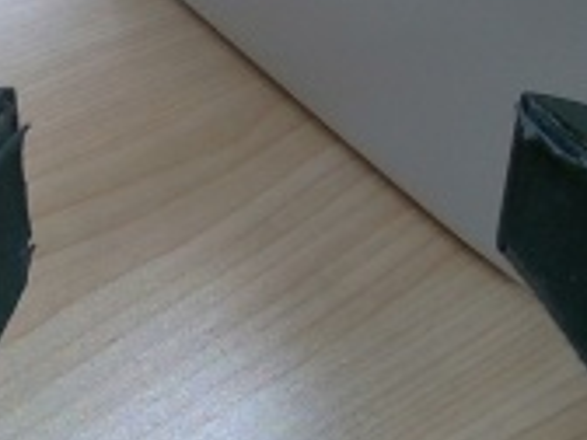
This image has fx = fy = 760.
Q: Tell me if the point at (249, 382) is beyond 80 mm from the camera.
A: yes
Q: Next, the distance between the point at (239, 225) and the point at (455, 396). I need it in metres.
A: 0.071 m
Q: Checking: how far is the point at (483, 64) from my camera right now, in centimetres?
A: Roughly 17.1 cm from the viewpoint.
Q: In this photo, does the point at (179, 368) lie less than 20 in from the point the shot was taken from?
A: yes
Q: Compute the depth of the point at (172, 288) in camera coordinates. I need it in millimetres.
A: The camera is 200 mm from the point at (172, 288).
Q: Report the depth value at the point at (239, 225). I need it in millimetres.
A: Looks like 214 mm.
